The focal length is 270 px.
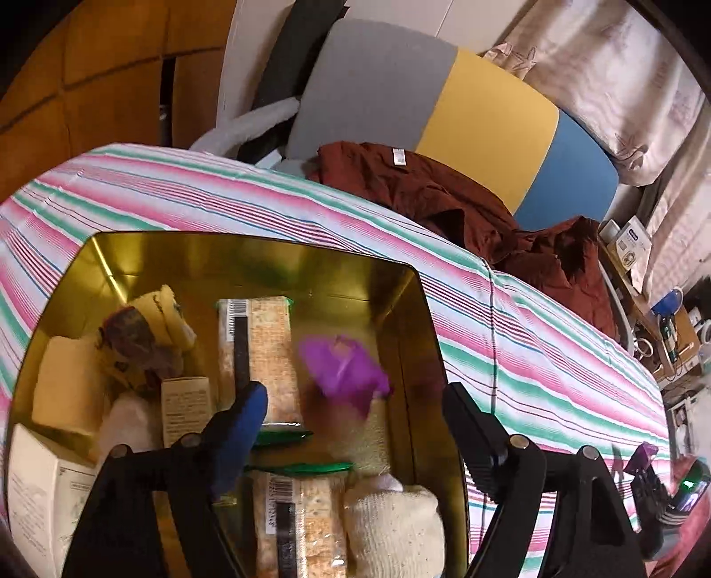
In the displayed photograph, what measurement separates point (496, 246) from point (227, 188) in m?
0.700

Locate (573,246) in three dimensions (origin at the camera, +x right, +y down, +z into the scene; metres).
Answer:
(0.659, -0.193, 0.597)

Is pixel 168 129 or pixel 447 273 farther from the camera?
pixel 168 129

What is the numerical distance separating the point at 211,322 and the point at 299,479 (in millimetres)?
130

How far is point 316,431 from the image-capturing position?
6.46 inches

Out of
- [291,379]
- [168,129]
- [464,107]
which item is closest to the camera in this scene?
[291,379]

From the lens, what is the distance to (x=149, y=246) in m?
0.166

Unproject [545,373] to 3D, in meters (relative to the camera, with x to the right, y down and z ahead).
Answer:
(0.224, 0.073, 0.254)

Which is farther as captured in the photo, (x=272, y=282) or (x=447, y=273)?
(x=447, y=273)

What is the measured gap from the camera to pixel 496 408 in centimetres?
20.7

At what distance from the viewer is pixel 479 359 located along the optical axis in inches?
9.20

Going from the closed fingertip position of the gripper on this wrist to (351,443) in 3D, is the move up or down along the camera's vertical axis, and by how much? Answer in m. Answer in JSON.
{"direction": "down", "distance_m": 0.053}

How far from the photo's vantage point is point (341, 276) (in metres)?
0.212

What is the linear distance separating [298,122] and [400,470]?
88.1 cm

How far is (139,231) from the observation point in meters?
0.154

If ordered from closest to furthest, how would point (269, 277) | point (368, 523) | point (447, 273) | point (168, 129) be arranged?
point (368, 523)
point (269, 277)
point (447, 273)
point (168, 129)

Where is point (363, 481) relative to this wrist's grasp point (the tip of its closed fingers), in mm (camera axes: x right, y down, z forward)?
(6, 58, -3)

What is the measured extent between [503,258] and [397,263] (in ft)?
1.956

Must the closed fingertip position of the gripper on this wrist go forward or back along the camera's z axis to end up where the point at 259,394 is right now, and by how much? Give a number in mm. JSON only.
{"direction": "back", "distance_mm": 32}

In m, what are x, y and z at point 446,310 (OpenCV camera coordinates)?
(0.093, 0.000, 0.259)

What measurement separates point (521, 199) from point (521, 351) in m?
0.692

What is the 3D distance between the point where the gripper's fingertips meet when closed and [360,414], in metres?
0.061

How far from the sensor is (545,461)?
0.055m

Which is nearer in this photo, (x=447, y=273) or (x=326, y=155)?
(x=447, y=273)

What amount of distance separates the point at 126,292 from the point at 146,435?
0.464 ft

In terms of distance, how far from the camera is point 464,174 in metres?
0.700

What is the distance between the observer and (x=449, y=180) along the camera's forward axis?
680 mm
